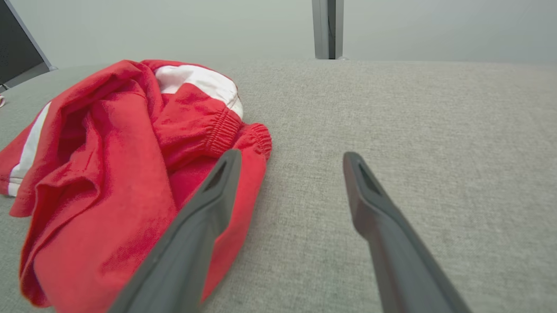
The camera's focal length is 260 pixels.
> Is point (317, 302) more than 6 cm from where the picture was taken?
Yes
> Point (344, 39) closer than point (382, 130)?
No
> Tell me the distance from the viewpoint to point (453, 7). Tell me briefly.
Estimated at 50.0 cm.
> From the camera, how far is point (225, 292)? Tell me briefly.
Somewhere near 14.3 cm.
